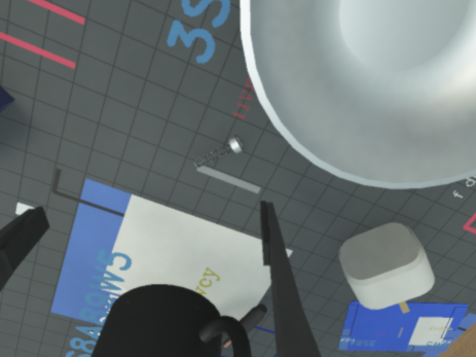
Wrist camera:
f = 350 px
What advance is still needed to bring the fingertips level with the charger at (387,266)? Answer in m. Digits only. 0.028
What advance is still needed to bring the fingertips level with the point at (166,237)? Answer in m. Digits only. 0.063
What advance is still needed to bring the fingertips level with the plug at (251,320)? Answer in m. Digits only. 0.053
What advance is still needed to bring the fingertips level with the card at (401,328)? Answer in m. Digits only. 0.062
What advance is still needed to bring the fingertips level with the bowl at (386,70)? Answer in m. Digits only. 0.056
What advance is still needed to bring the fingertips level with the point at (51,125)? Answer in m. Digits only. 0.062
